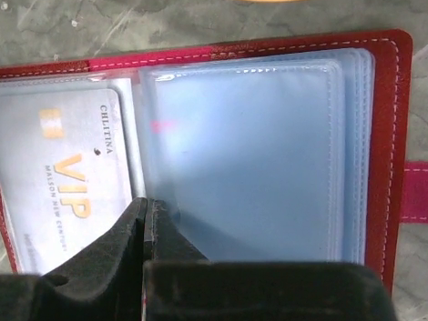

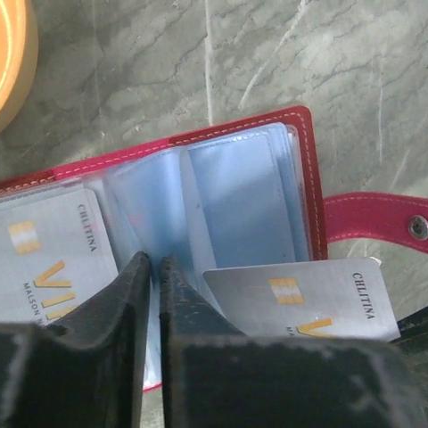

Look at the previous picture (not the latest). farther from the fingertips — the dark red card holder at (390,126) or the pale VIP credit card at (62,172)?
The dark red card holder.
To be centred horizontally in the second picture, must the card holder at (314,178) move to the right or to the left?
Left.
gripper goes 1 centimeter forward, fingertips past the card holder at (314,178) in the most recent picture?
No.
